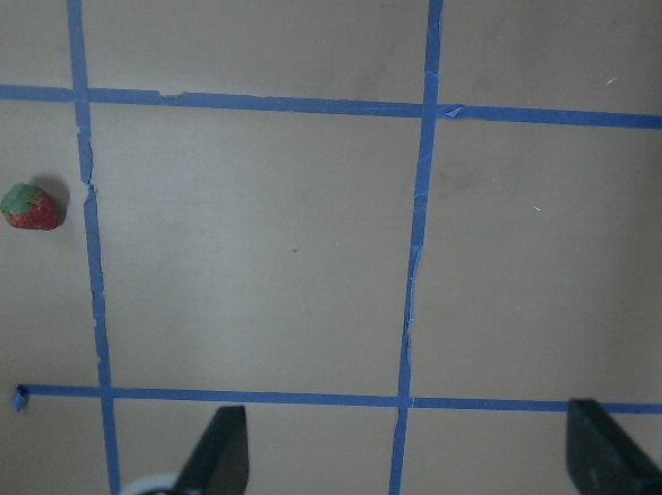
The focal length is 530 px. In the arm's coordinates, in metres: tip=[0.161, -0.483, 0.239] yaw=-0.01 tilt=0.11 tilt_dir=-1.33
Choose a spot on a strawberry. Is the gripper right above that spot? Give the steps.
Strawberry: at (26, 207)
Going straight down, the gripper lands at: (374, 236)
Error right in the image: about -0.237 m
Error up in the image: about 0.034 m
Image right, in the arm's axes = (cos(yaw), sin(yaw)) = (cos(-0.01), sin(-0.01)) = (1.000, -0.010)
Image up, in the arm's axes = (-sin(yaw), cos(yaw)) = (0.010, 1.000)
Move = error right * image right + error up * image up = -0.237 * (1.000, -0.010) + 0.034 * (0.010, 1.000) = (-0.237, 0.036) m
Target = tip + move = (0.161, -0.483) + (-0.237, 0.036) = (-0.076, -0.447) m
Length of the move = sqrt((-0.237)^2 + 0.036^2) = 0.240 m
Lined up (within 0.02 m)? 0.240 >= 0.02, so no
